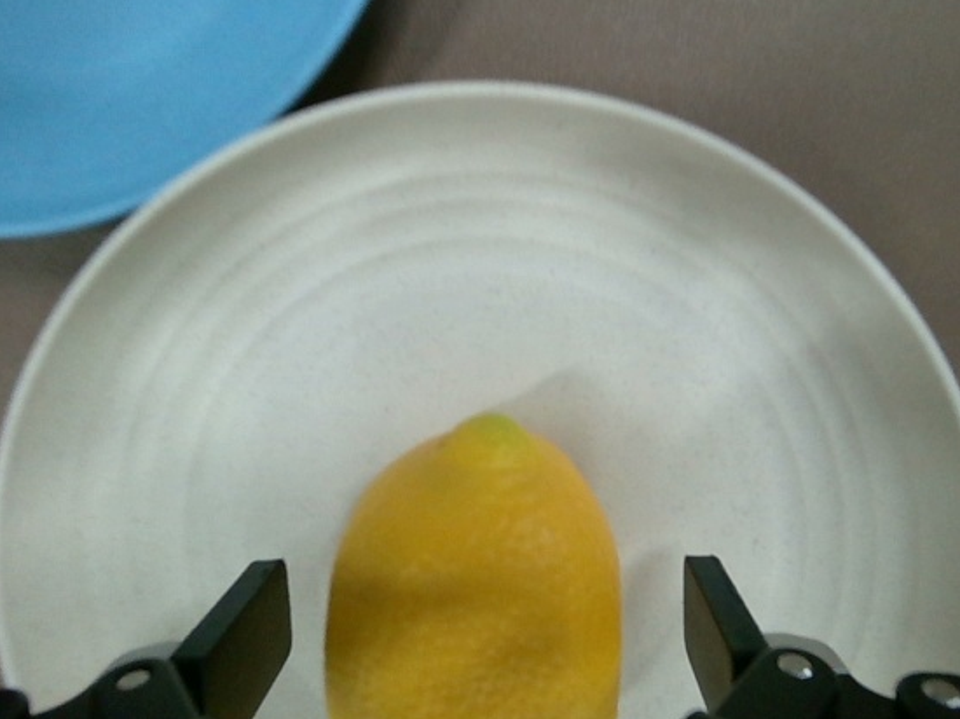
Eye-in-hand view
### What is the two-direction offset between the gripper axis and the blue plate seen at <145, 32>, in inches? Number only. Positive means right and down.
[-3.1, -5.0]

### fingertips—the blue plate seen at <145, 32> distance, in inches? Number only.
6.0

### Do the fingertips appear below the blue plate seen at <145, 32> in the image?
yes

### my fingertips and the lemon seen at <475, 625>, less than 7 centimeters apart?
yes

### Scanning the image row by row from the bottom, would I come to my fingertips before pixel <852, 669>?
no

